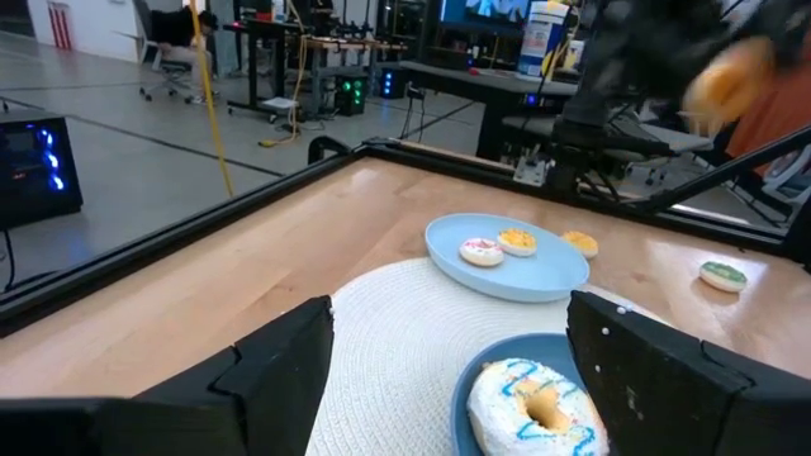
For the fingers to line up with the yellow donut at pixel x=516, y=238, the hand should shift 11.8 cm right.
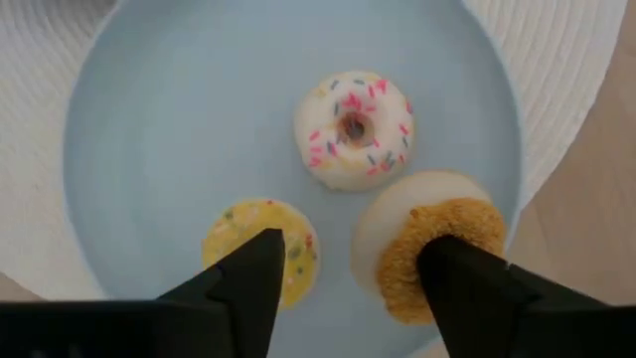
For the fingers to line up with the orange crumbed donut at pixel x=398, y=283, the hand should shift 1.3 cm right.
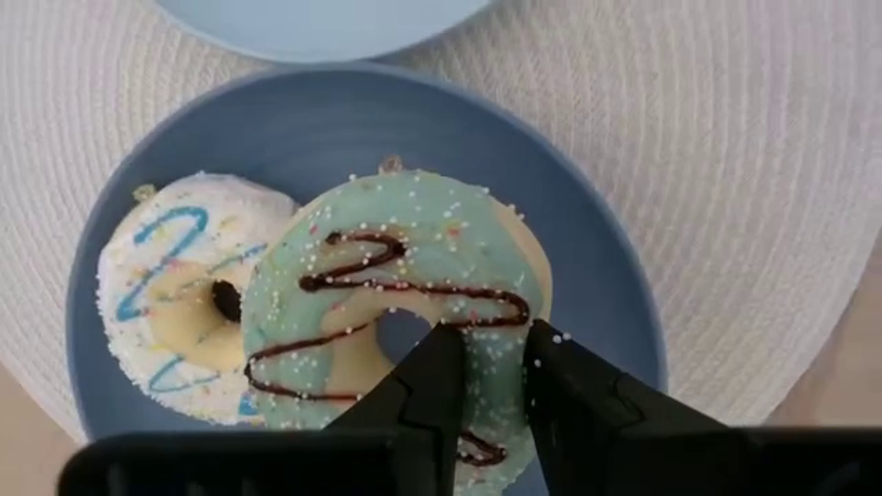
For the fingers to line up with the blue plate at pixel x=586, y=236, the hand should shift 3.3 cm right.
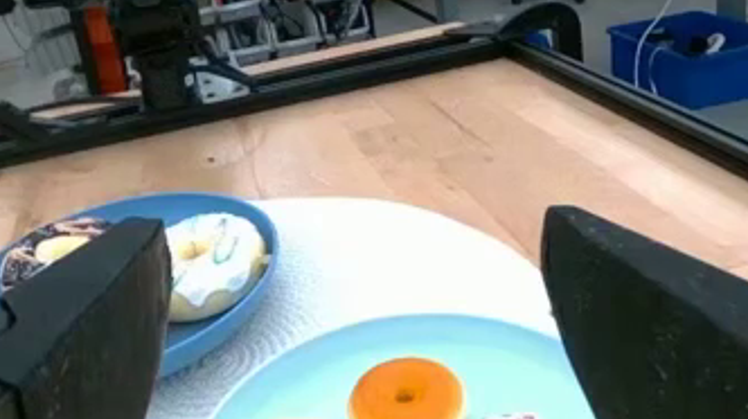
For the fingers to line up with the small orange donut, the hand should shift 3.8 cm right.
